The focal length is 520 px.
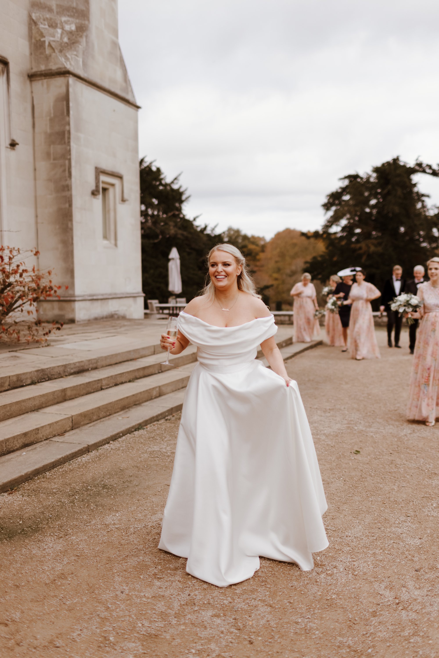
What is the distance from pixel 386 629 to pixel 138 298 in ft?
42.9

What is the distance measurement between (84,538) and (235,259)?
212 centimetres

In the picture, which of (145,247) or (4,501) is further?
(145,247)

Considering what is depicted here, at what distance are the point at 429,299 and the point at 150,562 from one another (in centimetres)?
508

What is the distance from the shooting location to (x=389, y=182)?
95.3 ft

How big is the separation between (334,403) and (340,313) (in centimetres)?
626

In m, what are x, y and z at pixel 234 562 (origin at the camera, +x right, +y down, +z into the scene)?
(0.09, 1.35, 2.98)

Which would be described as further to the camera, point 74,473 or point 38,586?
point 74,473

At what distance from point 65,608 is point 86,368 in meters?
4.96

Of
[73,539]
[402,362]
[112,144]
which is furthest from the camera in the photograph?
[112,144]

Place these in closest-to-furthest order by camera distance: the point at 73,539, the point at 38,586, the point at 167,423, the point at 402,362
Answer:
1. the point at 38,586
2. the point at 73,539
3. the point at 167,423
4. the point at 402,362

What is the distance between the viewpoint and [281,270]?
61875 millimetres

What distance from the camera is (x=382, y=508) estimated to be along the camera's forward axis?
3.95 m

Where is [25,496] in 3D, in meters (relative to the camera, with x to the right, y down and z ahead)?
(-1.57, 1.35, 4.16)

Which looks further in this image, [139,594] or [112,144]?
[112,144]

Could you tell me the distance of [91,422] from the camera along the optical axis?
238 inches

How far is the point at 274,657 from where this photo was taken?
7.64ft

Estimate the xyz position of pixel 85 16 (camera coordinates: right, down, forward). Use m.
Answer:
(-3.29, -7.69, 12.70)

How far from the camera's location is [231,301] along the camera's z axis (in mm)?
3324

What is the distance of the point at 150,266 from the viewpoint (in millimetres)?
29484

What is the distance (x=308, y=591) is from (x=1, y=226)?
10.9 meters

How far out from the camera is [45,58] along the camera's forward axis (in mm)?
12031

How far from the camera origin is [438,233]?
94.9 ft
